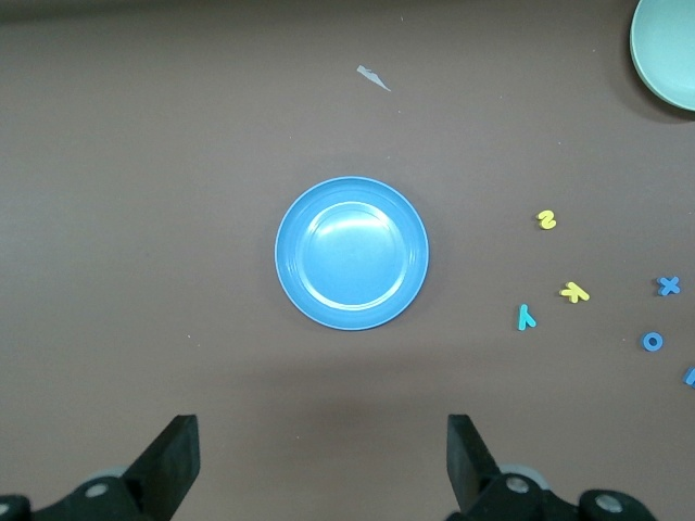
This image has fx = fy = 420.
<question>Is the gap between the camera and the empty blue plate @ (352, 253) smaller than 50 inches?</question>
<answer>Yes</answer>
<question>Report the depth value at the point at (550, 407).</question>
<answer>Around 22.0 inches</answer>
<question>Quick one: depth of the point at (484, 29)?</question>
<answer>Around 22.0 inches</answer>
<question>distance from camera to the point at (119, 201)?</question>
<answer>Around 22.7 inches</answer>
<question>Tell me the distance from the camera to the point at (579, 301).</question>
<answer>Around 21.9 inches</answer>
